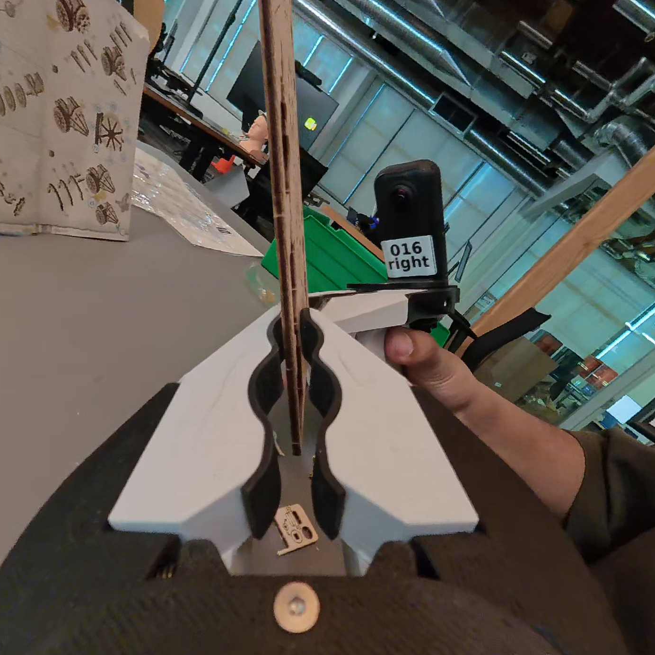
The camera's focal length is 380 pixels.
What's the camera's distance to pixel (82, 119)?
About 0.270 metres.

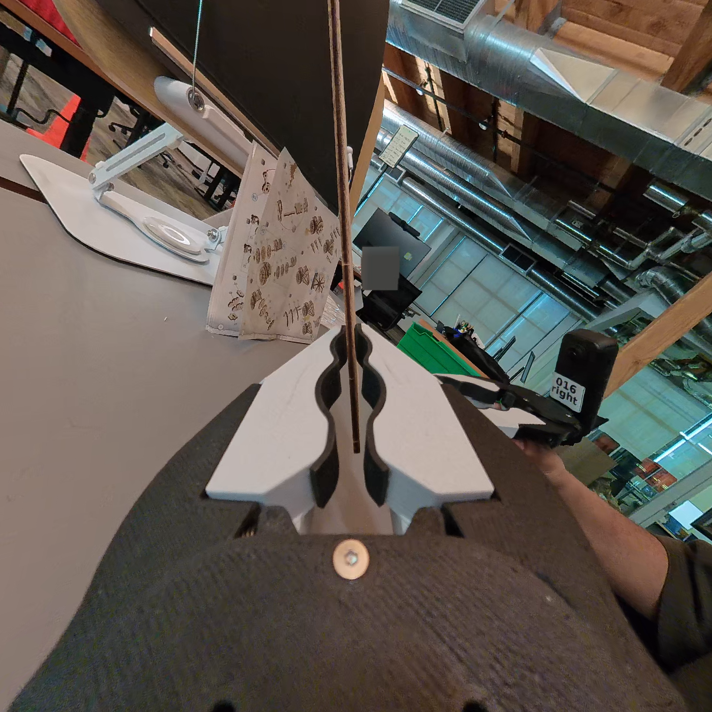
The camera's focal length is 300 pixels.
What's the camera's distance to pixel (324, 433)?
About 0.078 metres.

